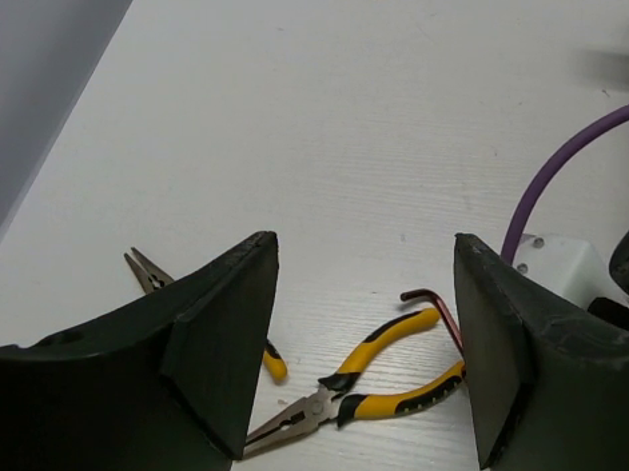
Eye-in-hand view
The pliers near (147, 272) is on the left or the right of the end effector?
It's left for the pliers near (147, 272).
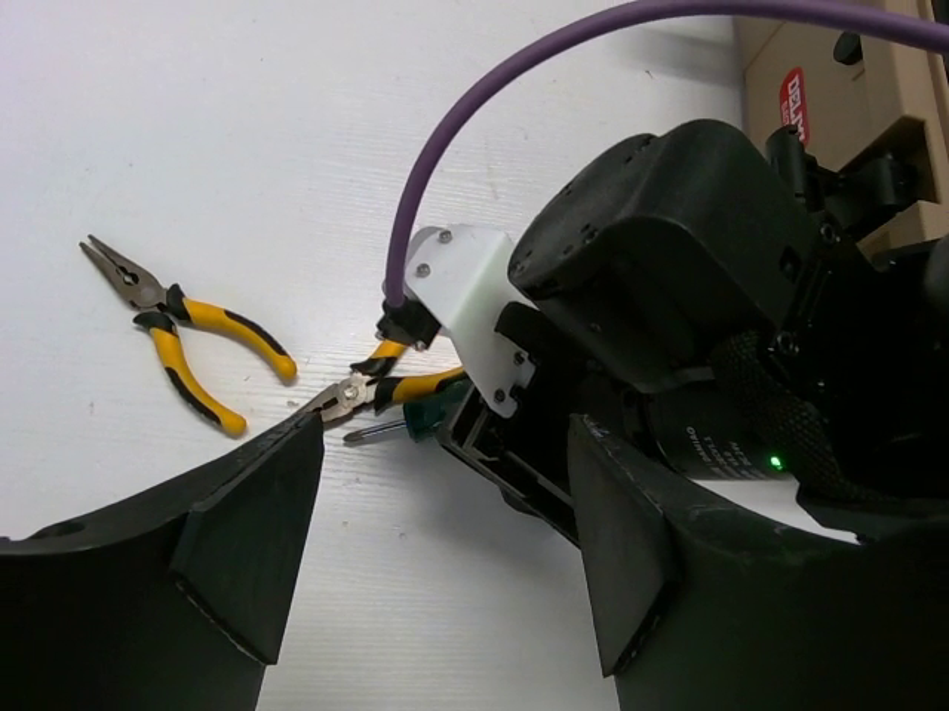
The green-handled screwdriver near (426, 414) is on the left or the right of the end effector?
It's left for the green-handled screwdriver near (426, 414).
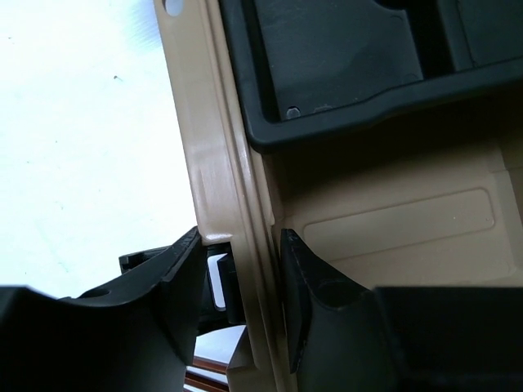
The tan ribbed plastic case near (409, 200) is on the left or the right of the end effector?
It's right for the tan ribbed plastic case near (409, 200).
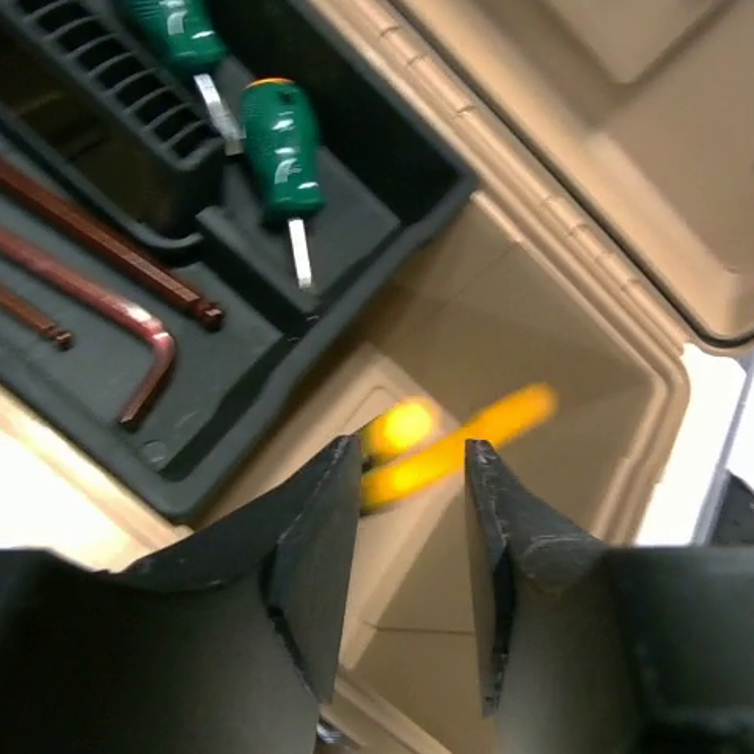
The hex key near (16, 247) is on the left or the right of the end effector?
It's left for the hex key near (16, 247).
